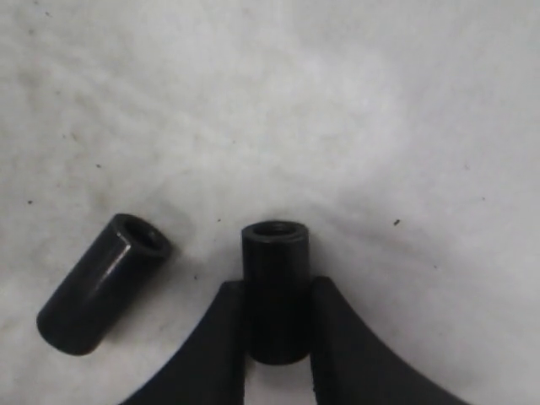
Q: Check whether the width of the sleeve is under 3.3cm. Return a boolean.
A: true
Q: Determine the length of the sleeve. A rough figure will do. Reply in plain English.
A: About 4cm, I think.
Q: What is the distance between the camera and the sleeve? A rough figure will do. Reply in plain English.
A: 10cm, roughly.
